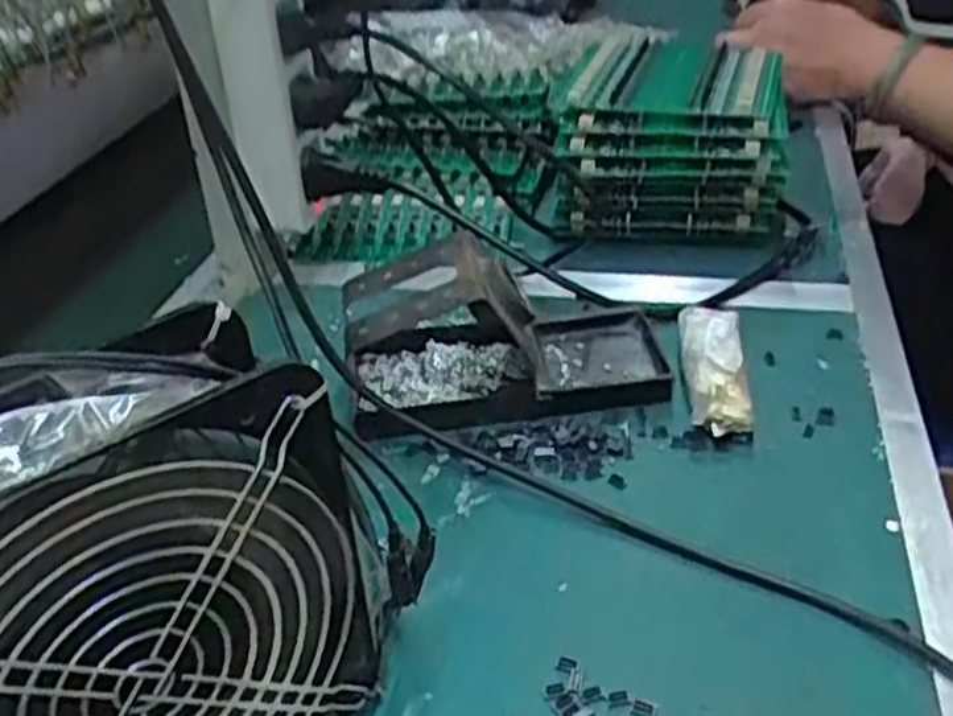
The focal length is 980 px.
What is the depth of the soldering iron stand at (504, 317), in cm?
49.0
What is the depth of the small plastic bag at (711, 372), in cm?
48.7
